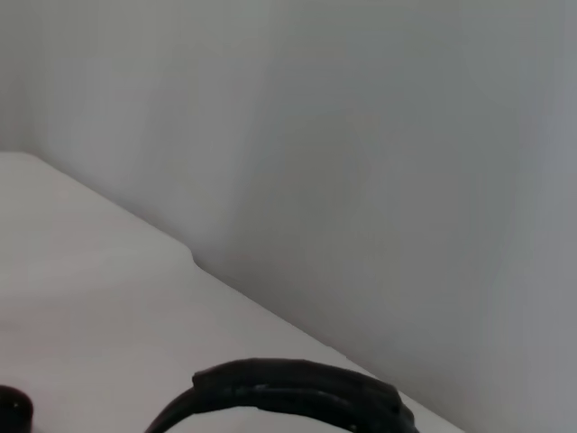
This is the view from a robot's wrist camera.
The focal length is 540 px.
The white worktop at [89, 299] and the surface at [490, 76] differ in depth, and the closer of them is the surface at [490, 76].
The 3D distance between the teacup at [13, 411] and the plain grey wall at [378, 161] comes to 314 mm.
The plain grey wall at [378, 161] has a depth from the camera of 460 mm.
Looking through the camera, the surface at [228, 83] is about 568 mm away.
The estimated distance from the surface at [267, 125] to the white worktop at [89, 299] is 229 mm.
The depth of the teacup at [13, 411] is 298 mm.
